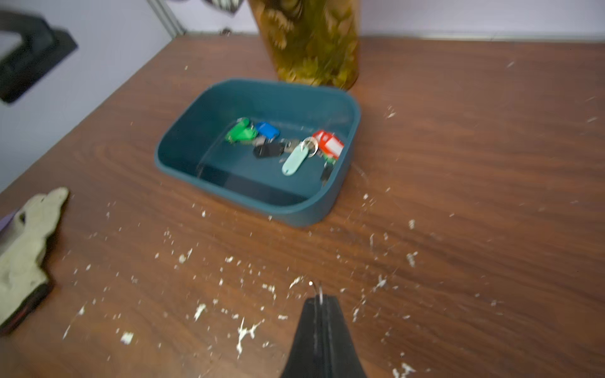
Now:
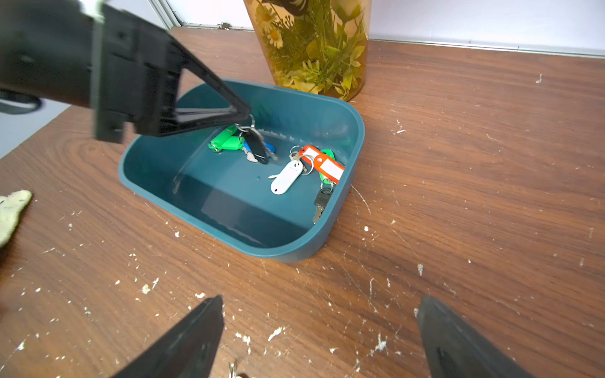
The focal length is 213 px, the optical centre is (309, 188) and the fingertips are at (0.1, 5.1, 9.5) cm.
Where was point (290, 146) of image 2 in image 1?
[295, 134]
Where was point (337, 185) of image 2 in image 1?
[338, 159]
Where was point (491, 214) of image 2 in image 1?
[469, 176]
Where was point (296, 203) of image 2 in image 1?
[304, 181]
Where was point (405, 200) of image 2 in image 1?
[397, 171]
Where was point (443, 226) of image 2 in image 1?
[430, 189]
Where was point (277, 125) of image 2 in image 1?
[283, 117]
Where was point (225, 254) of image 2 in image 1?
[247, 225]
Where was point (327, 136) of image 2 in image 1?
[327, 122]
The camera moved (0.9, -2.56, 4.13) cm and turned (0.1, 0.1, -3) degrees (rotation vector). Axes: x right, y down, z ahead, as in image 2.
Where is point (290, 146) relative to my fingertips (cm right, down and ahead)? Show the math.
Match in image 1: (295, 134)
Lens distortion: small, but non-square pixels can throw off triangulation
Estimated depth ≈ 29.2 cm
Right of the camera ≈ -2.7 cm
Down from the camera ≈ -5.4 cm
From the fingertips = (right, down, depth) - fingertips = (-2.7, -5.4, 29.2) - (0.1, 5.1, 9.5) = (-2.8, -10.5, 19.7) cm
Between the fingers? no
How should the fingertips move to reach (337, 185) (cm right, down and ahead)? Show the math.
Match in image 1: (338, 159)
Lens distortion: small, but non-square pixels can throw off triangulation
Estimated depth ≈ 18.0 cm
Right of the camera = (x - centre x) × depth / focal length = (337 - 309) × 18.0 / 213 = 2.4 cm
Down from the camera = (y - centre y) × depth / focal length = (185 - 188) × 18.0 / 213 = -0.3 cm
From the fingertips = (right, down, depth) - fingertips = (2.4, -0.3, 18.0) - (0.1, 5.1, 9.5) = (2.3, -5.4, 8.5) cm
Between the fingers? no
